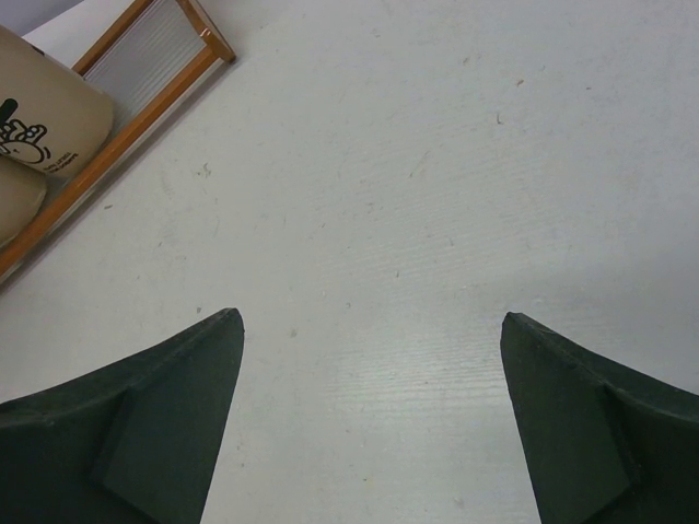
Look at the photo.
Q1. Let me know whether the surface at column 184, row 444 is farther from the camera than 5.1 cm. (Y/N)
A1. Y

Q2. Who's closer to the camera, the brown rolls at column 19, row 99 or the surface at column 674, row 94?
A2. It looks like the surface at column 674, row 94 is nearer.

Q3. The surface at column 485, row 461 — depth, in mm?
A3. 237 mm from the camera.

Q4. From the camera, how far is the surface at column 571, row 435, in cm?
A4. Around 9.3 cm.

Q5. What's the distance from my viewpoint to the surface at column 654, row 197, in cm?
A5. 23.5 cm from the camera.

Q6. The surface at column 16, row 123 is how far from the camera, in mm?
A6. The camera is 423 mm from the surface at column 16, row 123.

